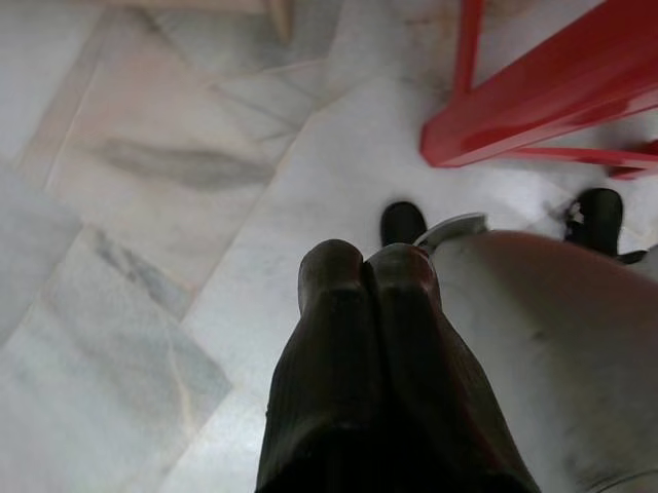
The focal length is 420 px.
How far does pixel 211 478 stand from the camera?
2.252 feet

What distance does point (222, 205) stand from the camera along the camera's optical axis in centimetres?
62.8

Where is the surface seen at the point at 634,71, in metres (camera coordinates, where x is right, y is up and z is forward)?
(0.177, 0.098, 0.241)

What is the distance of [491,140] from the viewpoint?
42.3 cm

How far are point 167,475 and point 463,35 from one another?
0.777 metres

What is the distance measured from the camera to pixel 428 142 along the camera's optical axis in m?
0.578

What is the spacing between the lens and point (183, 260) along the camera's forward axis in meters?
0.640

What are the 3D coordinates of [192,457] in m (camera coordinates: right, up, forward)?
(-0.221, -0.353, 0.682)

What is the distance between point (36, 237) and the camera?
64.4 cm

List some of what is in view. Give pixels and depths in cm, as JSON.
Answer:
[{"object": "marble floor", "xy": [154, 206], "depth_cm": 63.1}]

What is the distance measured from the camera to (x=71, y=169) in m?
0.629

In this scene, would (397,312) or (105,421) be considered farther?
(105,421)

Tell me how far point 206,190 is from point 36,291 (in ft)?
1.031

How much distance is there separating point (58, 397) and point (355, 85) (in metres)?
0.675

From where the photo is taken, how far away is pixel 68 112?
618 millimetres

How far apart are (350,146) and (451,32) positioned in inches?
8.30

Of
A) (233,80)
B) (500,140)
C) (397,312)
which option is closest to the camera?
(397,312)

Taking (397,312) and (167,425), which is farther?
(167,425)
